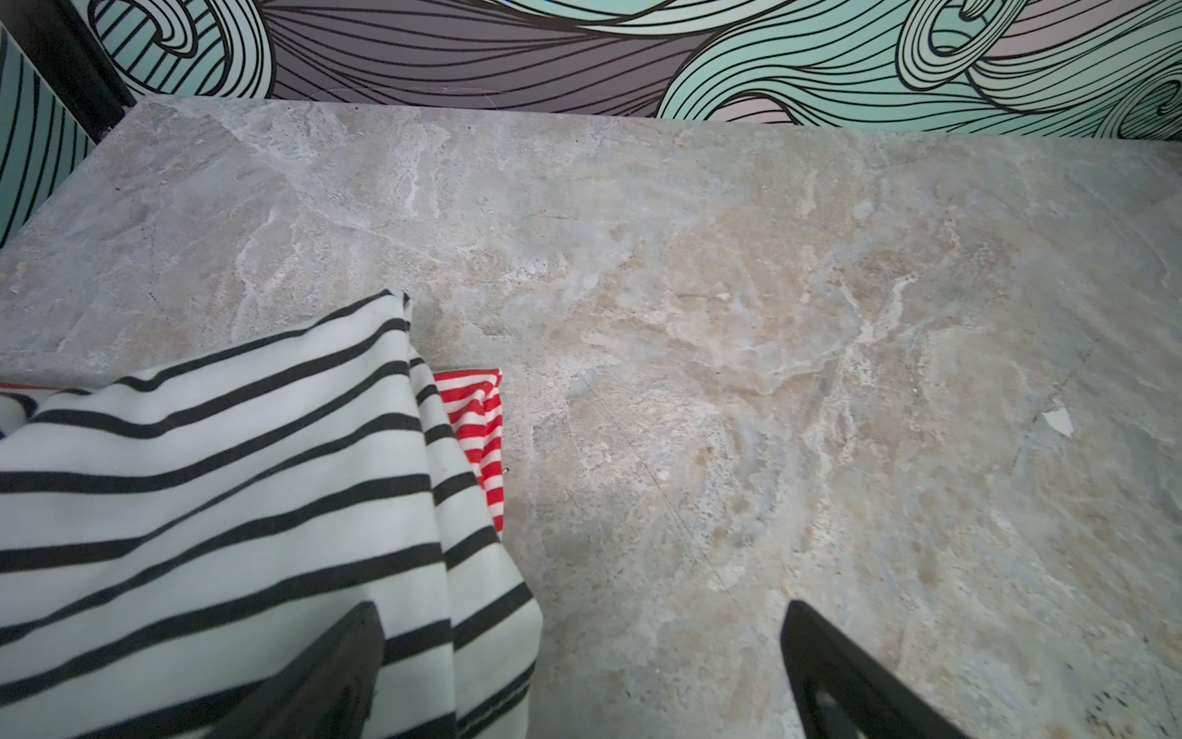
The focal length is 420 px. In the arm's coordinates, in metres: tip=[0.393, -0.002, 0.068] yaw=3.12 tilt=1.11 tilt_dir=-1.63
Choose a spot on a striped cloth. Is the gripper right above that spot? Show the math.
Striped cloth: pixel (248, 491)
Going straight down, the gripper lands at: (565, 651)
Gap right in the picture ≈ -0.092 m
Gap up in the picture ≈ 0.031 m
Picture right, in the arm's axes = (cos(yaw), sin(yaw)) = (cos(3.12), sin(3.12)) = (-1.000, 0.022)
Picture up, in the arm's axes = (-sin(yaw), cos(yaw)) = (-0.022, -1.000)
Move = gap right × picture right + gap up × picture up = -0.092 × (-1.000, 0.022) + 0.031 × (-0.022, -1.000) = (0.091, -0.033) m
New position = tip + move = (0.393, -0.002) + (0.091, -0.033) = (0.484, -0.035) m
Distance to move = √(0.091² + (-0.033)²) = 0.097 m
Lined up (within 0.02 m)? 0.097 ≥ 0.02, so no
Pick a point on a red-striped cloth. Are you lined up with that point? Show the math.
Red-striped cloth: pixel (470, 388)
Going straight down, the gripper lands at: (565, 651)
Gap right in the picture ≈ -0.041 m
Gap up in the picture ≈ 0.080 m
Picture right, in the arm's axes = (cos(yaw), sin(yaw)) = (cos(3.12), sin(3.12)) = (-1.000, 0.022)
Picture up, in the arm's axes = (-sin(yaw), cos(yaw)) = (-0.022, -1.000)
Move = gap right × picture right + gap up × picture up = -0.041 × (-1.000, 0.022) + 0.080 × (-0.022, -1.000) = (0.039, -0.081) m
New position = tip + move = (0.393, -0.002) + (0.039, -0.081) = (0.432, -0.083) m
Distance to move = √(0.039² + (-0.081)²) = 0.090 m
Lined up (within 0.02 m)? 0.090 ≥ 0.02, so no
